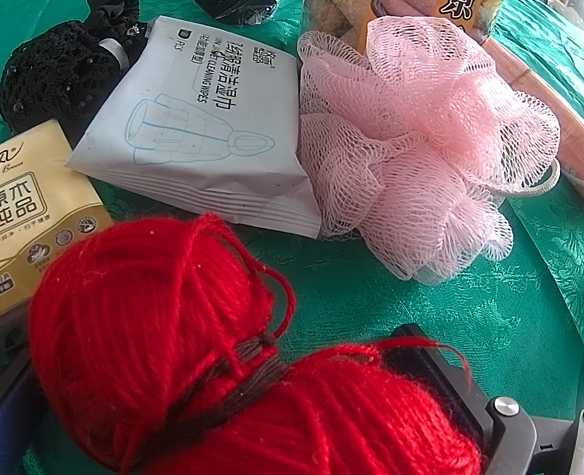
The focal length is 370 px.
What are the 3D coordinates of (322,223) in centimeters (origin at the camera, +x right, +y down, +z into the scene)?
(1.0, -0.4, 11.7)

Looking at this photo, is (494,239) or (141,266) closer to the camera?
(141,266)

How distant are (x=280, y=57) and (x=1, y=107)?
139 mm

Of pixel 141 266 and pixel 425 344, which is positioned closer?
pixel 141 266

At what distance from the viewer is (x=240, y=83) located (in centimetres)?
14.3

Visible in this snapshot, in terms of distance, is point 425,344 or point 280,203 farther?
point 280,203

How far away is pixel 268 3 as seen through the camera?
222mm

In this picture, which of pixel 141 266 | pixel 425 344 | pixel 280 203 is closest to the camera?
pixel 141 266

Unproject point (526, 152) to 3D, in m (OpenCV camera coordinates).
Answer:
(0.080, -0.026, 0.104)

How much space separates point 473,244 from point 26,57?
0.191 metres

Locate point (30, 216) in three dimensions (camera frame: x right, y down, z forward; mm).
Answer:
(-83, -6, 96)

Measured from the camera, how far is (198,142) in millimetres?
116

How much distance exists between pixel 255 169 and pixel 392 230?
0.046 m

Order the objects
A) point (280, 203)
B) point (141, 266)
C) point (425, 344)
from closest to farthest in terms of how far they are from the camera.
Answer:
point (141, 266) → point (425, 344) → point (280, 203)

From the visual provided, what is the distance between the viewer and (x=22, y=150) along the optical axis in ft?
0.362

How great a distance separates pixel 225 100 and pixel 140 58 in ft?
0.139

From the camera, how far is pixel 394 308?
5.09 inches

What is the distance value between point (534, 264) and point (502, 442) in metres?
0.119

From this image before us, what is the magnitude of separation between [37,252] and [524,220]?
0.210m

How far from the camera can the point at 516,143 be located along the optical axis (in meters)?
0.104

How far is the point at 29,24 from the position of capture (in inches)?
8.91

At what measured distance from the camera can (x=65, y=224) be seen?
9.8 centimetres

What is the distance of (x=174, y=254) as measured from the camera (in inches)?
2.77
